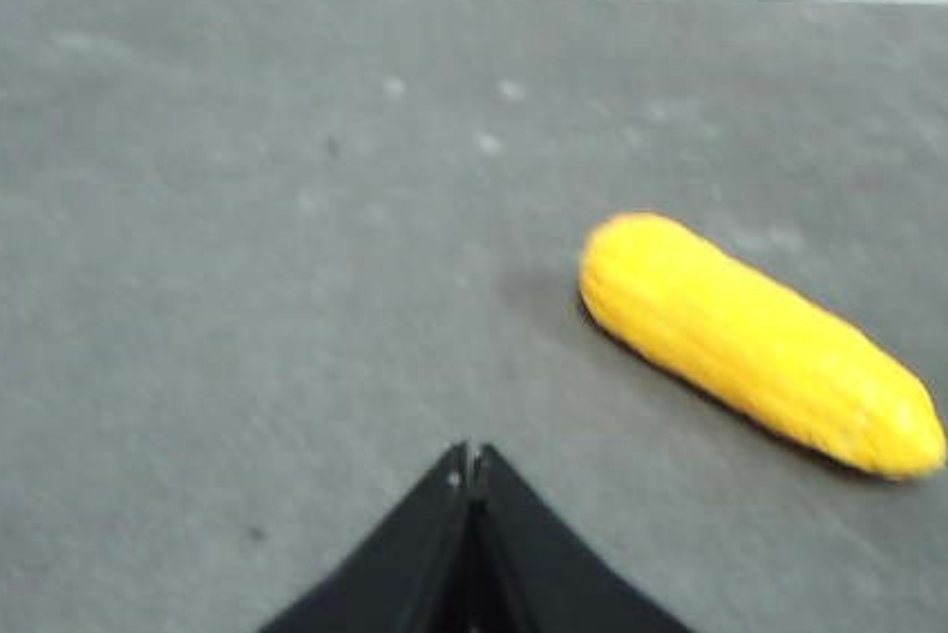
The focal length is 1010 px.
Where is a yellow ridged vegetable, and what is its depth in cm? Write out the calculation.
Location: (680, 300)
Edges: (586, 246), (947, 458)
Size in the image = sqrt((947 - 586)^2 + (458 - 246)^2) = 419 px
Real size ≈ 13.4 cm
Depth = focal length * real size / size in the image = 1010 * 13.4 / 419 = 32.3 cm
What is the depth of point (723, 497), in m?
0.302
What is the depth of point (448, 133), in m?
0.511
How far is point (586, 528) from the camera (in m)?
0.288
